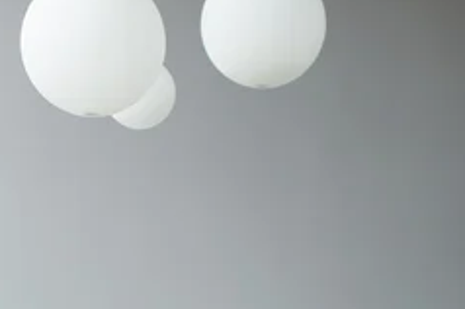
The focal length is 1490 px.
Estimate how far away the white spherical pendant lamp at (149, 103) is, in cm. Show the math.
Endpoints: (120, 125), (171, 74)
Actual size ≈ 20.8 cm
Size in the image = sqrt((171 - 120)^2 + (125 - 74)^2) = 72 px
Depth = focal length * actual size / size in the image = 1490 * 20.8 / 72 = 430.4 cm
